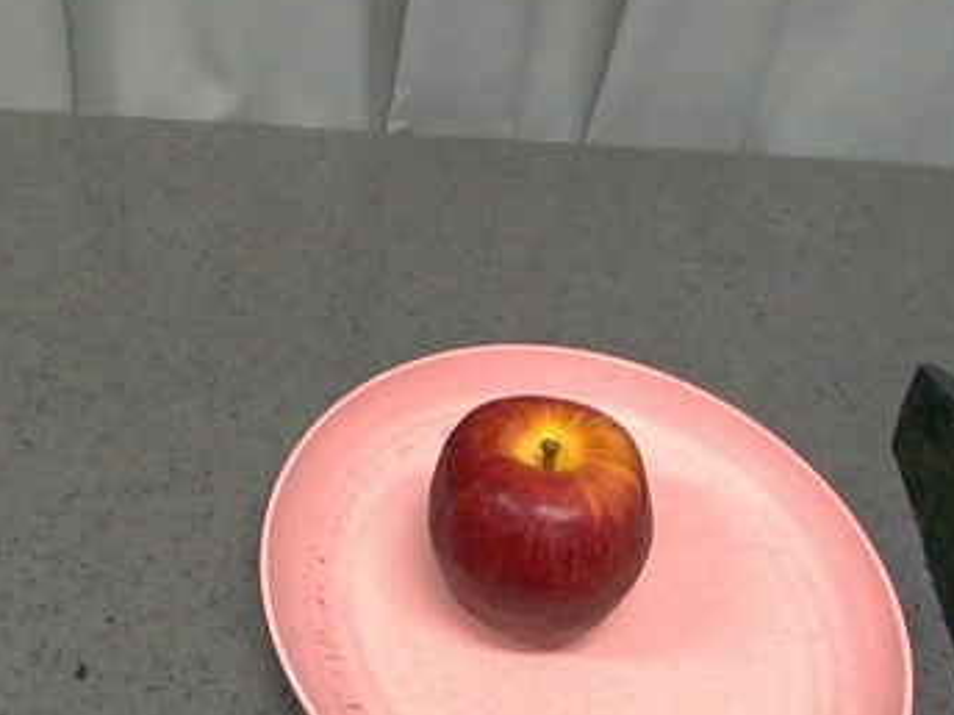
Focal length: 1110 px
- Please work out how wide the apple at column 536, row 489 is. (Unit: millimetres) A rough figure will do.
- About 74 mm.
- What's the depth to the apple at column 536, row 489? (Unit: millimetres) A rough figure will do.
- About 360 mm.
